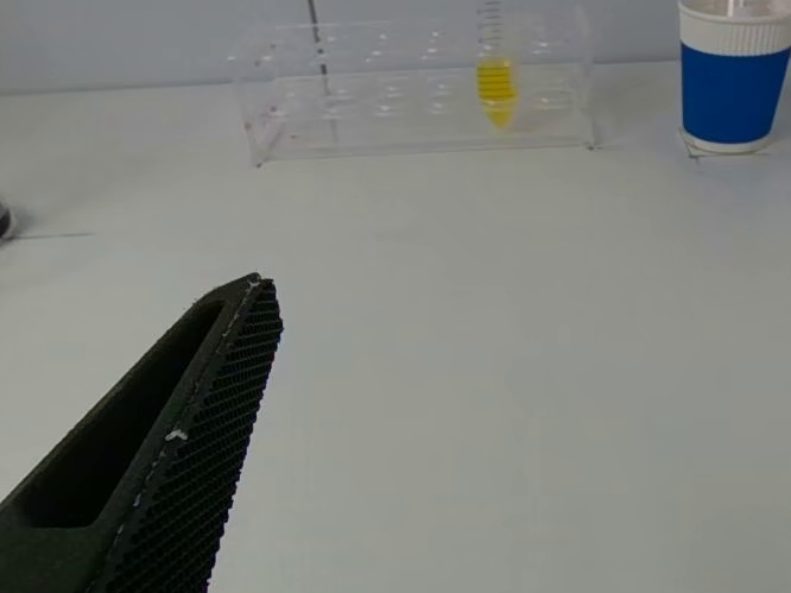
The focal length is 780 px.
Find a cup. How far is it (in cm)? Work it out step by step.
Location: (738, 36)
Endpoints: (682, 69), (785, 69)
Apparent span = 785 - 682 = 103 px
Physical span ≈ 6.3 cm
Depth = focal length · physical span / apparent span = 780 · 6.3 / 103 = 47.7 cm
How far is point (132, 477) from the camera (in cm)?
8.5
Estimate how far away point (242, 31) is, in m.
0.656
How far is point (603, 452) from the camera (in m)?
0.303
